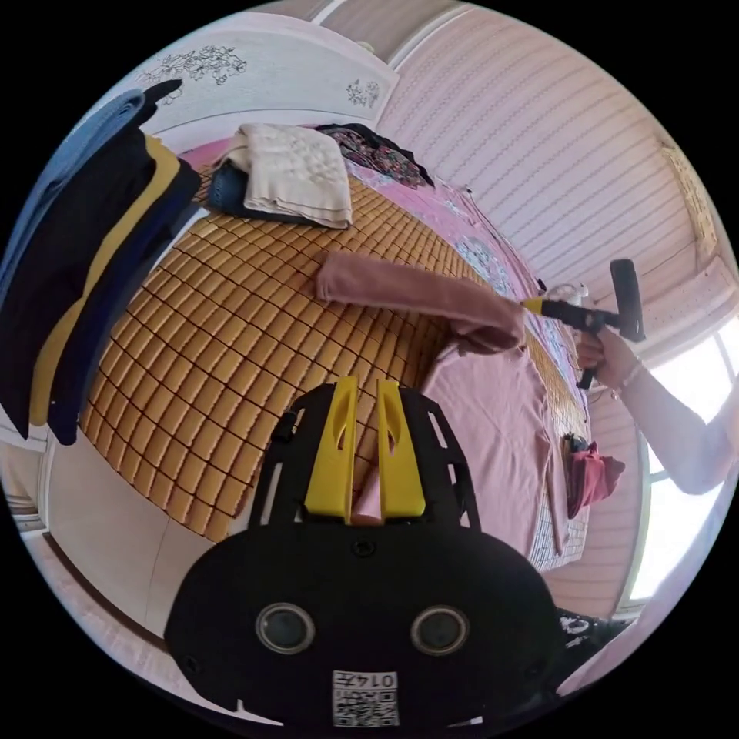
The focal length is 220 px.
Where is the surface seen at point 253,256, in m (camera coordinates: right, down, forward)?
(-0.232, -0.235, 0.352)

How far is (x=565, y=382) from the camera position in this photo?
107.4cm

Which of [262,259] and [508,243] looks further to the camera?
[508,243]

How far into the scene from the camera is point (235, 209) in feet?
1.07

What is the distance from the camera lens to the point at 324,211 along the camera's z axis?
0.40 m

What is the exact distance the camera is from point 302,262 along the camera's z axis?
15.79 inches

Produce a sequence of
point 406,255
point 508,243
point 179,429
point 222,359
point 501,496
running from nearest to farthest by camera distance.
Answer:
point 179,429 < point 222,359 < point 501,496 < point 406,255 < point 508,243

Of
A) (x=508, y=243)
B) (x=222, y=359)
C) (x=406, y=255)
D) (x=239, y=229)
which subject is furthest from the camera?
(x=508, y=243)

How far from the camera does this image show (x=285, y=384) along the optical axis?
31.1cm

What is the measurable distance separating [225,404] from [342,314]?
258mm

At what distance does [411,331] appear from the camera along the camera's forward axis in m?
0.48

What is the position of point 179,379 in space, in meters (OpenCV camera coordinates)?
(-0.274, 0.005, 0.237)

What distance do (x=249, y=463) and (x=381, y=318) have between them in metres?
0.36

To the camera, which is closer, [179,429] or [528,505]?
[179,429]

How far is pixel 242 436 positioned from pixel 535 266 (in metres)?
2.82

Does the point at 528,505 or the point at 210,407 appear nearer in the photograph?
the point at 210,407

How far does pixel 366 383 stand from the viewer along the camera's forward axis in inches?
14.71

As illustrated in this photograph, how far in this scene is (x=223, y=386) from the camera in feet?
0.88

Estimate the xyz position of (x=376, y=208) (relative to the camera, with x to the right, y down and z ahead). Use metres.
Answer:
(0.019, -0.585, 0.626)

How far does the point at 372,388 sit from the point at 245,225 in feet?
1.49

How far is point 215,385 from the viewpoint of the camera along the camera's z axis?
0.26 metres

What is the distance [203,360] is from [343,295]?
263 mm

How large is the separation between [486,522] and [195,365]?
650 mm
